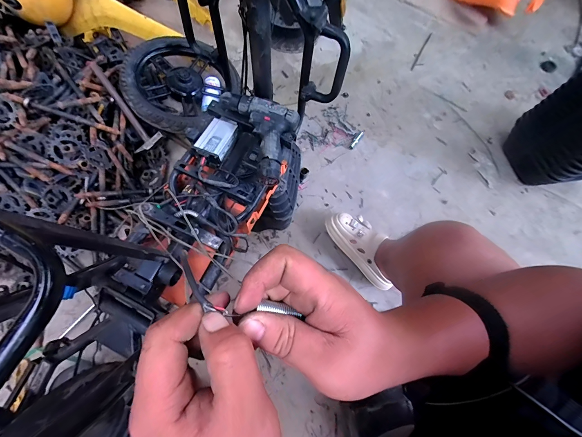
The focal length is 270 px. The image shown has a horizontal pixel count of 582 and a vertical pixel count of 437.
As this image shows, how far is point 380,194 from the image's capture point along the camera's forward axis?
1.019 meters

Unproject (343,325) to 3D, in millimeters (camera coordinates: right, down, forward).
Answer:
(32, 64, 164)

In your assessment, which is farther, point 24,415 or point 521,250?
point 521,250

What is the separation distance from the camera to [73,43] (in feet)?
3.570

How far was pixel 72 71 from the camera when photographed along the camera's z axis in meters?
0.902

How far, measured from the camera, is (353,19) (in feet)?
4.360

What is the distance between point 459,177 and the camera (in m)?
1.109

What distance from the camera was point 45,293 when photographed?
8.28 inches

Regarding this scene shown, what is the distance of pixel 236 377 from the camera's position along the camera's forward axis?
0.138 meters

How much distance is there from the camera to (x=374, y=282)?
827mm

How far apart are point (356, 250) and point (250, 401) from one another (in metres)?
0.727

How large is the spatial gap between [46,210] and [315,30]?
0.923 metres

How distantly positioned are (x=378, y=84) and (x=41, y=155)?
129.2 cm

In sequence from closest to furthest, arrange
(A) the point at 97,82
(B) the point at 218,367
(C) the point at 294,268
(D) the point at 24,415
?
(B) the point at 218,367, (C) the point at 294,268, (D) the point at 24,415, (A) the point at 97,82

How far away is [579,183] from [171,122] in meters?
1.710

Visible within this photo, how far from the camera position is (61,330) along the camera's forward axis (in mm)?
776

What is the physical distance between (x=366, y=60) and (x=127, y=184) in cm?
115.2

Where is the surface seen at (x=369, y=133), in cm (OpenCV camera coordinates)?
(32.5, -35.2, 112.1)

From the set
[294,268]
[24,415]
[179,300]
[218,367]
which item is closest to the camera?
[218,367]

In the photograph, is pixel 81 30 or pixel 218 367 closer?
pixel 218 367

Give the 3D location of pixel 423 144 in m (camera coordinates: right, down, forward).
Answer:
(0.568, -0.319, 1.165)

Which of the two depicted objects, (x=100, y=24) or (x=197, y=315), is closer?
(x=197, y=315)

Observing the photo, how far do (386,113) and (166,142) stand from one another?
91.3 cm
